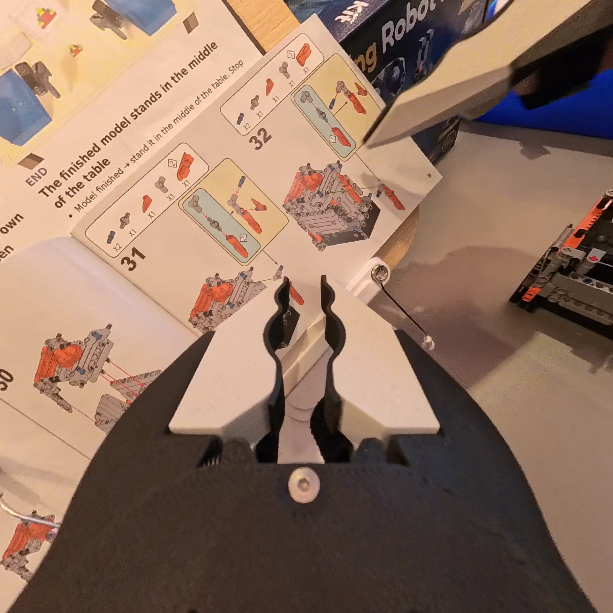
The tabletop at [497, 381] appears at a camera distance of 10 inches.
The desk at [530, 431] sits 9 inches from the camera.
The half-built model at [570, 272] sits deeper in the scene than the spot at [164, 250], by 3 inches.
